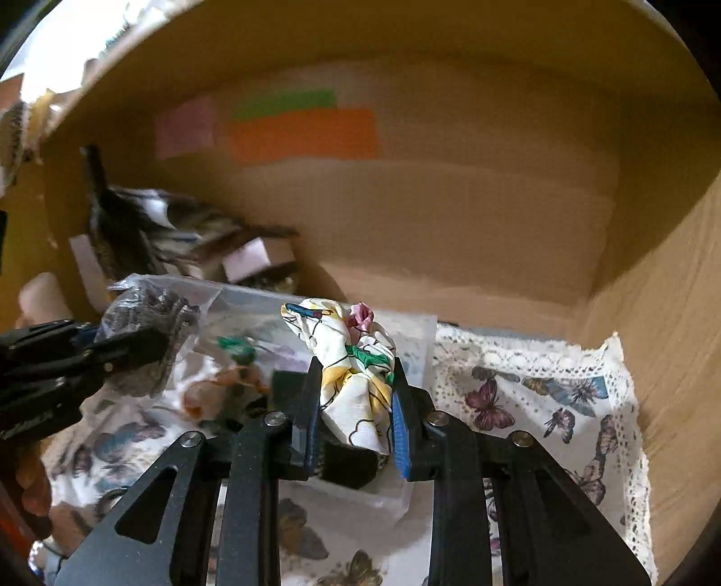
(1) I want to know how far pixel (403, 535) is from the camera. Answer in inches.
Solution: about 5.7 in
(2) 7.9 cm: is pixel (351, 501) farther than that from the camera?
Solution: yes
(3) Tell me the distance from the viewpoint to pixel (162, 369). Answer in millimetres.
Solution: about 121 mm
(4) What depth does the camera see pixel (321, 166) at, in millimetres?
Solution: about 315 mm
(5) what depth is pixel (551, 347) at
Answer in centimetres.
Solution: about 28.2 cm
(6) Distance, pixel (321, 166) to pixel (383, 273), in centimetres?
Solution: about 16.2 cm
